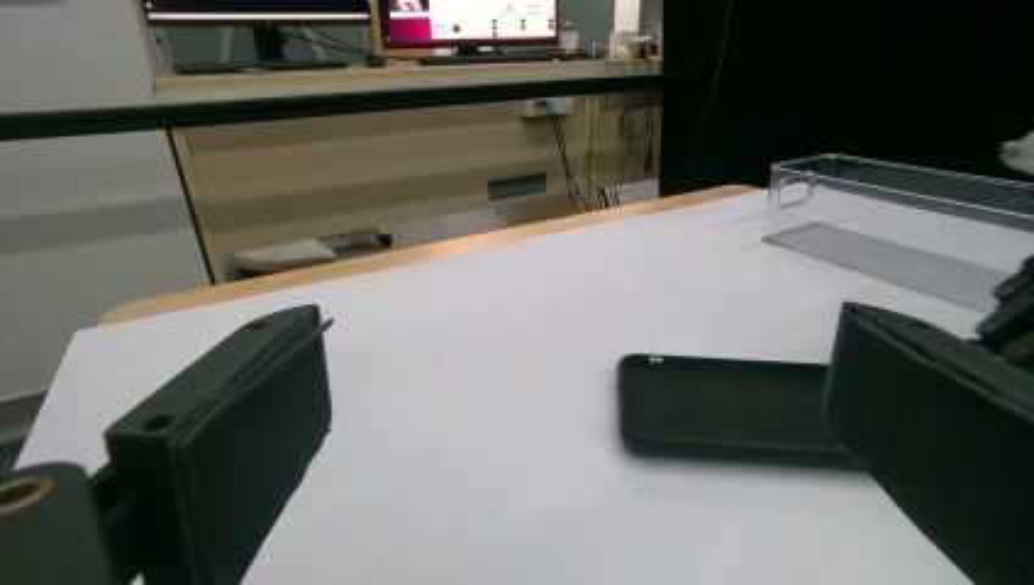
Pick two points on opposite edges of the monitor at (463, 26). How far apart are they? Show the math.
Real size ≈ 60.6 cm
Opposite edges: (381, 26), (557, 26)
Apparent size = 557 − 381 = 176 px
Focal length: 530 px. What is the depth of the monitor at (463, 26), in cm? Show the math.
Distance from the camera = focal length × real size / apparent size = 530 × 60.6 / 176 = 182.5 cm
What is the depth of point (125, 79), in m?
1.11
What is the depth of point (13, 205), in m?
1.10
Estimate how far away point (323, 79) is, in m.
1.32
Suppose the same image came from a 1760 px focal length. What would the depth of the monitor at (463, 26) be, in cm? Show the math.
Distance from the camera = focal length × real size / apparent size = 1760 × 60.6 / 176 = 606.0 cm
